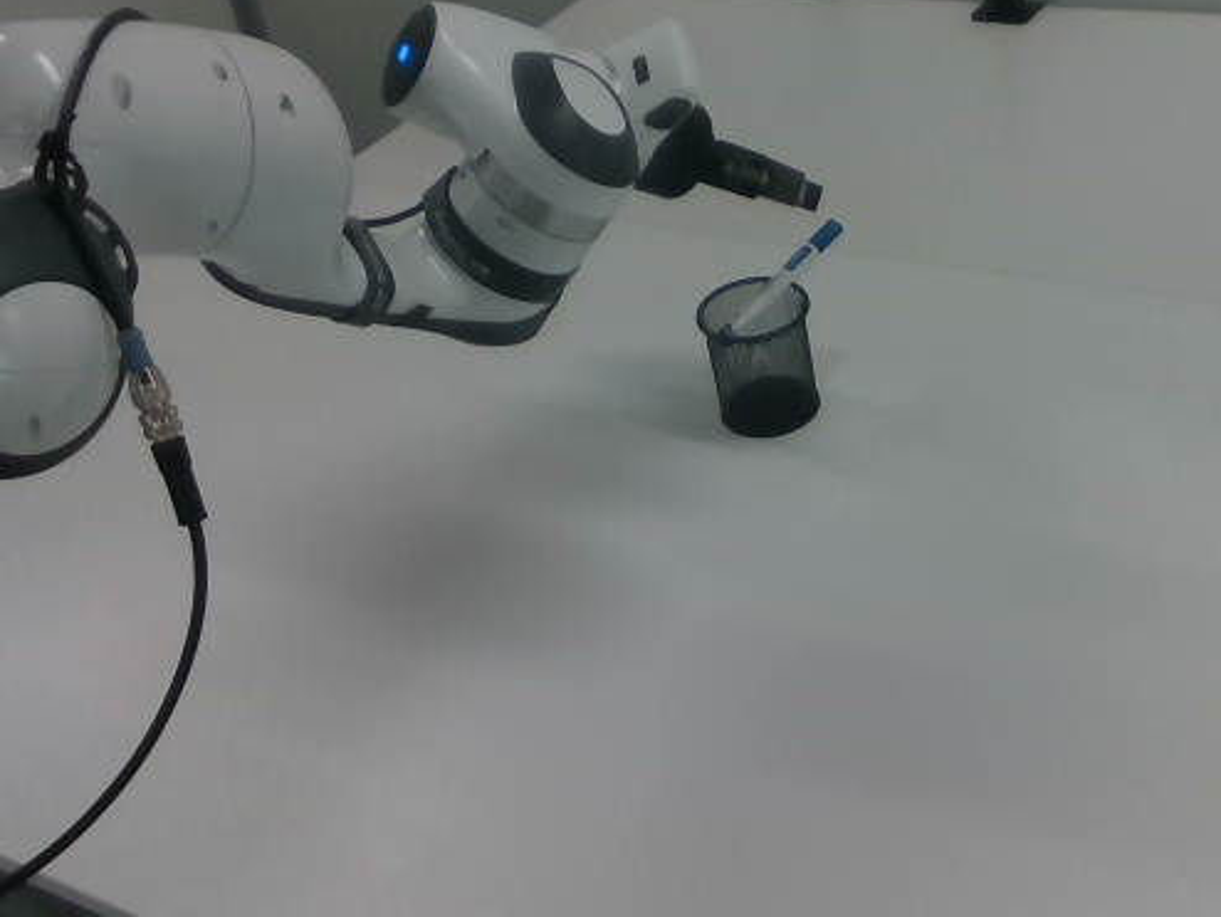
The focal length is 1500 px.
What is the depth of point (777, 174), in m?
1.08
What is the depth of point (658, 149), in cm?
104.3
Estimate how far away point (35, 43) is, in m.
0.63
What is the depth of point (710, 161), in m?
1.07
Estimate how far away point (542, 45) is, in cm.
96.7
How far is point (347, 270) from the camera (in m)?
0.83
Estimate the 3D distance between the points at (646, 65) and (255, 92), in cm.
35.0
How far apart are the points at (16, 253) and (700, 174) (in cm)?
56.0
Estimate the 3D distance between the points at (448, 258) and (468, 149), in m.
0.07
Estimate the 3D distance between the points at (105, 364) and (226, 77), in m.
0.16
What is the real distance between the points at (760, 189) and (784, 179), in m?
0.03
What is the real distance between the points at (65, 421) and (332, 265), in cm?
23.4
